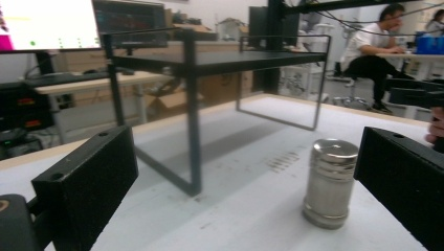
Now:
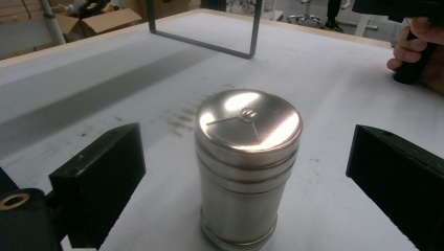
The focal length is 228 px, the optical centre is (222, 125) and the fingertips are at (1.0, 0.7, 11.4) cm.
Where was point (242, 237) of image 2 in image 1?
[328, 211]
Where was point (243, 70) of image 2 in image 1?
[310, 138]
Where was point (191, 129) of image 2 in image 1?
[282, 169]
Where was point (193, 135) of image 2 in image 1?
[285, 172]
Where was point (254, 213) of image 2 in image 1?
[337, 195]
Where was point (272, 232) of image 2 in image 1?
[346, 218]
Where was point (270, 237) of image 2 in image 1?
[344, 220]
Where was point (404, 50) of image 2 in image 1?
[435, 128]
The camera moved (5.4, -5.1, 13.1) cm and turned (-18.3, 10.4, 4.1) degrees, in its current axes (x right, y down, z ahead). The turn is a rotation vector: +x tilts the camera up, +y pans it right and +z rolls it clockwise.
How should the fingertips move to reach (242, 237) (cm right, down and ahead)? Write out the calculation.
In image 1: (328, 211)
Lens distortion: small
Without the rotation = (328, 211) rotated by (18.3, -10.4, -4.1) degrees = (279, 126)
Disparity in y = 126 − 237 = -111 px
Pixels from centre = 126 − 125 = 1 px
Depth = (focal length × move down − pixels from centre × move ahead) ÷ disparity = (228 × (-5.1) − 1 × 13.1) ÷ (-111) = (-1162.8 − 13.1) ÷ (-111) = -1175.9 ÷ (-111) = 10.6 cm
Right of the camera = (x − centre x) × depth ÷ focal length = (242 − 222) × 10.6 ÷ 228 = 0.9 cm
Down from the camera = (y − centre y) × depth ÷ focal length = (237 − 125) × 10.6 ÷ 228 = 5.2 cm
Offset = (right, down, depth) − fingertips = (0.9, 5.2, 10.6) − (1.0, 0.7, 11.4) = (-0.1, 4.5, -0.8) cm
Between the fingers? no
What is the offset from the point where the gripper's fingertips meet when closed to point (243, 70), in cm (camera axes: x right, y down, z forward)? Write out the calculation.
In image 1: (310, 138)
Lens distortion: small
Without the rotation = (310, 138) rotated by (18.3, -10.4, -4.1) degrees = (265, 60)
Disparity in x = 265 − 243 = 22 px
Pixels from centre = 265 − 222 = 43 px
Depth = (focal length × move right − pixels from centre × move ahead) ÷ disparity = (228 × 5.4 − 43 × 13.1) ÷ 22 = (1231.2 − 563.3) ÷ 22 = 667.9 ÷ 22 = 30.4 cm
Right of the camera = (x − centre x) × depth ÷ focal length = (243 − 222) × 30.4 ÷ 228 = 2.8 cm
Down from the camera = (y − centre y) × depth ÷ focal length = (70 − 125) × 30.4 ÷ 228 = -7.3 cm
Offset = (right, down, depth) − fingertips = (2.8, -7.3, 30.4) − (1.0, 0.7, 11.4) = (1.8, -8.0, 19.0) cm
Between the fingers? no
